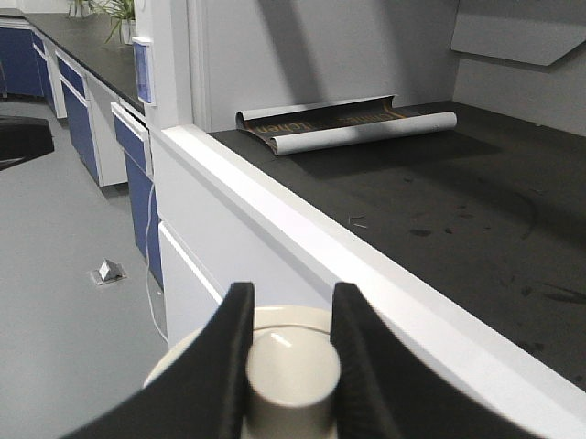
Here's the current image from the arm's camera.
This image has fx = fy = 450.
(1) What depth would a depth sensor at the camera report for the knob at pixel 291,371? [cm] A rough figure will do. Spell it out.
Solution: eight centimetres
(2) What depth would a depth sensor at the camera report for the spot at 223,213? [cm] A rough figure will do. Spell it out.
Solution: sixty-eight centimetres
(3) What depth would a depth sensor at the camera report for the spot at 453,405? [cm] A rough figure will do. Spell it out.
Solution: seven centimetres
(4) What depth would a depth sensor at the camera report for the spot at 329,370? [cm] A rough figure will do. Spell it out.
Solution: eight centimetres
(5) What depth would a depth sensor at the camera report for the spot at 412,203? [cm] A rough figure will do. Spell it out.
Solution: sixty-three centimetres
